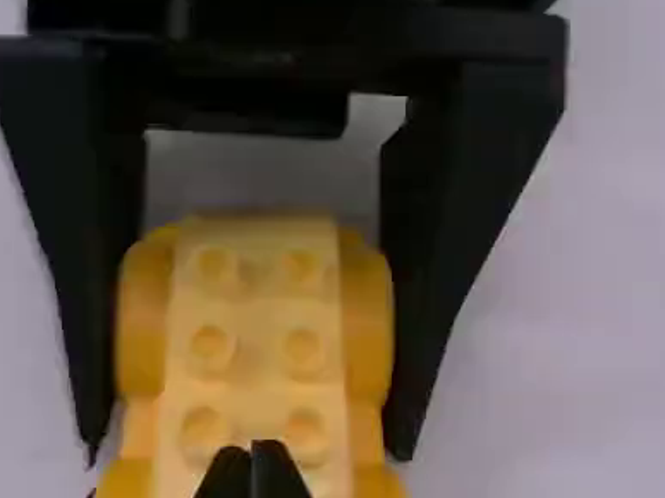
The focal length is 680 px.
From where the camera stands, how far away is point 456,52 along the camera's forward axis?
0.117 metres

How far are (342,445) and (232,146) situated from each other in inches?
4.30

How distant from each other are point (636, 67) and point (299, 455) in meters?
0.190

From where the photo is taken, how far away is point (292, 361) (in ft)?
0.398

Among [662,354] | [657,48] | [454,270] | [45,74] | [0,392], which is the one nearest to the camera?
[45,74]

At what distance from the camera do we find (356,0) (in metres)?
0.115

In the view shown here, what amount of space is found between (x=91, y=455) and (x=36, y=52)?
0.084 meters

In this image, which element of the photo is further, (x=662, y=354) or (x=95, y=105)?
(x=662, y=354)

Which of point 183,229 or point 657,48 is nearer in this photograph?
point 183,229

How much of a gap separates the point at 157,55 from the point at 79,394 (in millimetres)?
67

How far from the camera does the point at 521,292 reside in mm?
186

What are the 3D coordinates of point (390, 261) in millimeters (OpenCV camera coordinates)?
(12, 3, 145)

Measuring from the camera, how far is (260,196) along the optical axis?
0.629 feet

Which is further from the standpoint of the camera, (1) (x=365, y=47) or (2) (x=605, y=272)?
(2) (x=605, y=272)

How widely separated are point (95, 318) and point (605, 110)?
17.6 cm

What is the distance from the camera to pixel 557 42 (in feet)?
0.393

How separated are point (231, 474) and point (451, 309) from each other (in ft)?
0.205

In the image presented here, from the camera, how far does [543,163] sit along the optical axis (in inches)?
8.28

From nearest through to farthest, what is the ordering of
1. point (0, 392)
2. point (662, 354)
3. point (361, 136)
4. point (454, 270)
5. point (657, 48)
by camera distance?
point (454, 270), point (0, 392), point (662, 354), point (361, 136), point (657, 48)

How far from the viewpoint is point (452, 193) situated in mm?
123

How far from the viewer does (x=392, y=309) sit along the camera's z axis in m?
0.133

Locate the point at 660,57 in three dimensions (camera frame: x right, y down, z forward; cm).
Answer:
(11.1, -6.6, 24.3)

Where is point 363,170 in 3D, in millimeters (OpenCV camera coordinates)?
(9, -23, 201)
